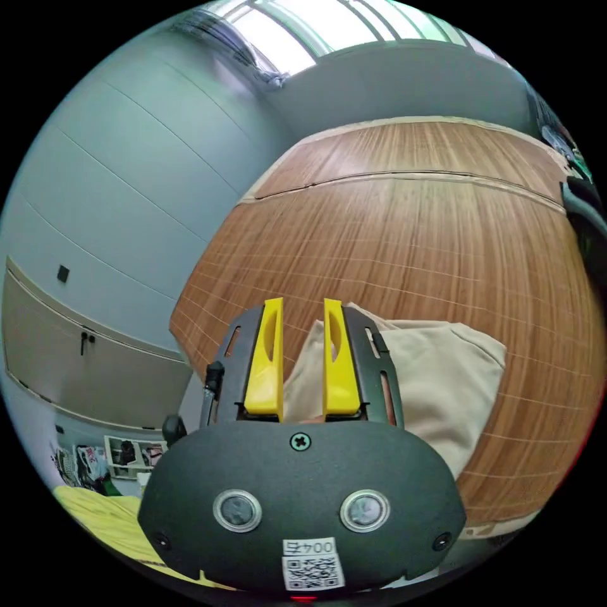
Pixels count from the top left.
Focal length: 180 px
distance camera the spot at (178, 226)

Approx. 109.4 centimeters

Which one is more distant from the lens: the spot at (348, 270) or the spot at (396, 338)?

The spot at (348, 270)

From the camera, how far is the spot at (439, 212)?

Approx. 30.1 centimeters

